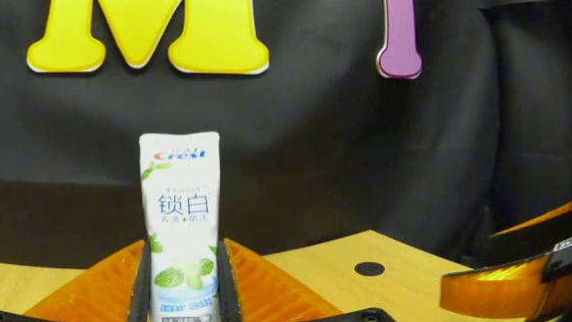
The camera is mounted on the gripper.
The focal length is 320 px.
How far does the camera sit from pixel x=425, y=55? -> 569mm
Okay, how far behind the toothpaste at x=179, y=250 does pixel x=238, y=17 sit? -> 249mm
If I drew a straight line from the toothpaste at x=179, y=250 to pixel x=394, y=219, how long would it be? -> 575mm
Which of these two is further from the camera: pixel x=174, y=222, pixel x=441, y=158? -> Pixel x=441, y=158
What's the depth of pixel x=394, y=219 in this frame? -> 623mm
